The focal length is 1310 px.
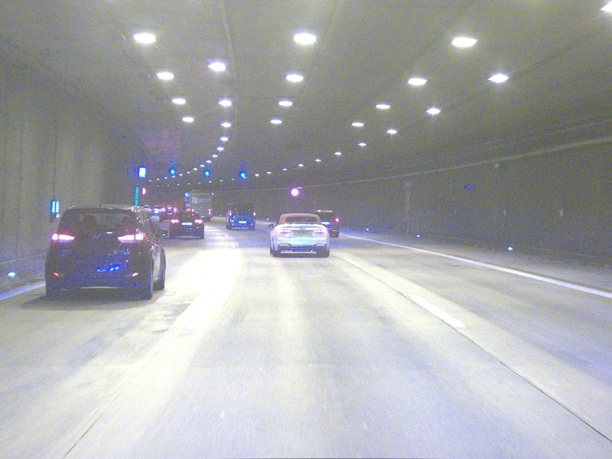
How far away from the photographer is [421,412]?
9.89 m

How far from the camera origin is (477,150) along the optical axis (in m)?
58.9

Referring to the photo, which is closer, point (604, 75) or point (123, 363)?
point (123, 363)

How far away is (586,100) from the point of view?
127 ft

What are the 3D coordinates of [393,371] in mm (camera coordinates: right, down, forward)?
(836, 1344, 12479)

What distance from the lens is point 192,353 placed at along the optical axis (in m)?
13.8

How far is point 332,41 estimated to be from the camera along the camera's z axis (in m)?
27.6

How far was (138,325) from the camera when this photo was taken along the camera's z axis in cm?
1717

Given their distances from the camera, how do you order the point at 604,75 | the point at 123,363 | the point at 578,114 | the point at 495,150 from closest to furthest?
the point at 123,363 → the point at 604,75 → the point at 578,114 → the point at 495,150

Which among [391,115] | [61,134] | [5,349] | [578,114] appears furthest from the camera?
[391,115]

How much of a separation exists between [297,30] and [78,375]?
15.5 metres

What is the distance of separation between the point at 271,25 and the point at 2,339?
40.0 feet

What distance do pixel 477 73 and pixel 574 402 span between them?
22934 millimetres

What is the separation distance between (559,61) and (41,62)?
40.9 ft

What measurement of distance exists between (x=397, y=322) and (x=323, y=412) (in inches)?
320

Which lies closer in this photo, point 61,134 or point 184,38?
point 184,38

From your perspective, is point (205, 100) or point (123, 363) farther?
point (205, 100)

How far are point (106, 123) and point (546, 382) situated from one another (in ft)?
124

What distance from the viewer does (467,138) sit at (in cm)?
5908

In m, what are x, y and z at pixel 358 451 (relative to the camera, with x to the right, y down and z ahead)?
(0.33, 1.40, 8.32)

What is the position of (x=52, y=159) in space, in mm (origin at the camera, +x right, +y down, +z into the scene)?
(-6877, -1879, 35655)

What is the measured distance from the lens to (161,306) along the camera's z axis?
20.4 m

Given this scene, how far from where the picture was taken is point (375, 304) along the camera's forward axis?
21.2 meters
